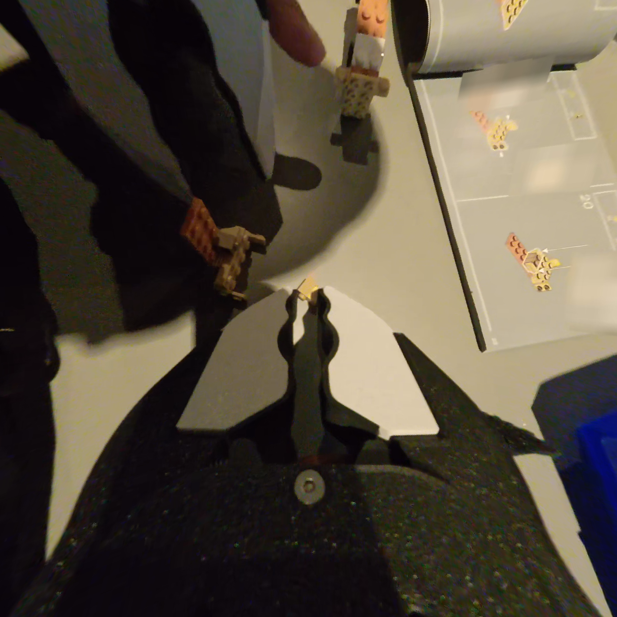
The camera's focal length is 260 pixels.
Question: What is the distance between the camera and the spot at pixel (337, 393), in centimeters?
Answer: 7.3

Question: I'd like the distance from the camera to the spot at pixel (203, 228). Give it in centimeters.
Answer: 11.1

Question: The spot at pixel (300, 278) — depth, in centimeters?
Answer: 15.0

